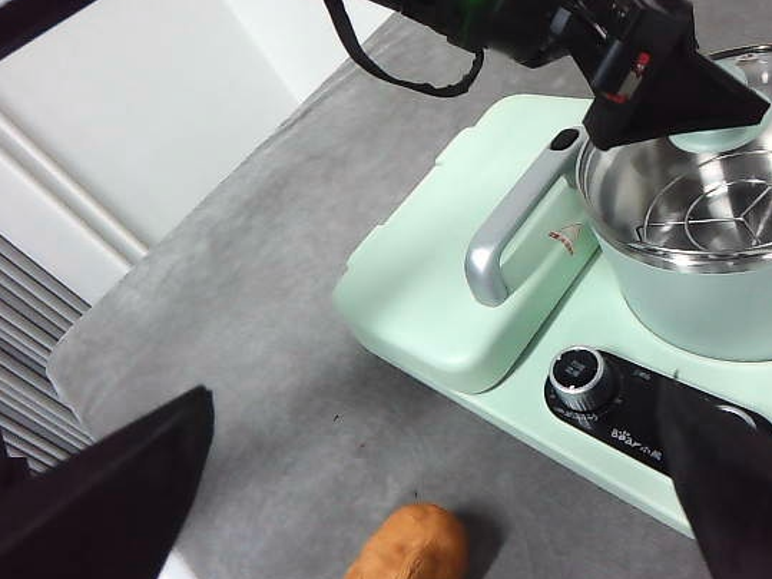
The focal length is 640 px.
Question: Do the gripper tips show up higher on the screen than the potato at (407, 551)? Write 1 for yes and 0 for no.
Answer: 1

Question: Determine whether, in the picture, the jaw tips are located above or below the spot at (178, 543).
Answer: above

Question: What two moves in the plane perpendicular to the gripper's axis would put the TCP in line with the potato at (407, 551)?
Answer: 1.7 cm to the left / 22.6 cm down

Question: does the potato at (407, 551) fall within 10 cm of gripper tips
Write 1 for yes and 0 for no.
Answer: 0

